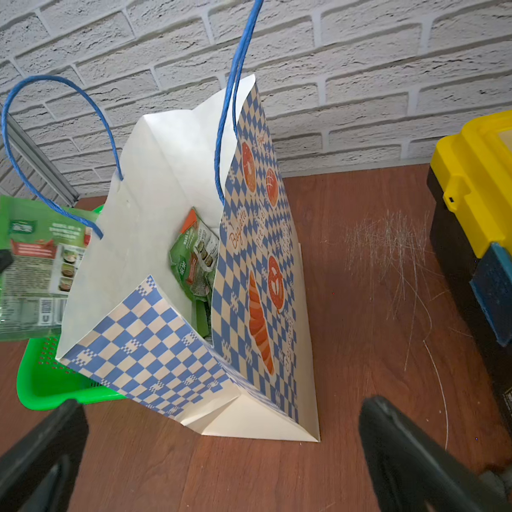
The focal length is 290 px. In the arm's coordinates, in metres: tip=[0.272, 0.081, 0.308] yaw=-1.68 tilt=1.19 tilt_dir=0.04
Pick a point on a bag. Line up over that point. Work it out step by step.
Bag: pixel (177, 382)
Where the gripper would land: (322, 482)
Error right in the picture ≈ -0.074 m
Error up in the picture ≈ 0.045 m
Picture right, in the arm's axes = (cos(yaw), sin(yaw)) = (cos(-1.68), sin(-1.68)) = (-0.109, -0.994)
Picture up, in the arm's axes = (-sin(yaw), cos(yaw)) = (0.994, -0.109)
Move = error right × picture right + error up × picture up = -0.074 × (-0.109, -0.994) + 0.045 × (0.994, -0.109) = (0.053, 0.069) m
New position = tip + move = (0.272, 0.081) + (0.053, 0.069) = (0.325, 0.150) m
Length of the move = √(0.053² + 0.069²) = 0.087 m
Lined up before moving (within 0.02 m)? 0.087 ≥ 0.02, so no
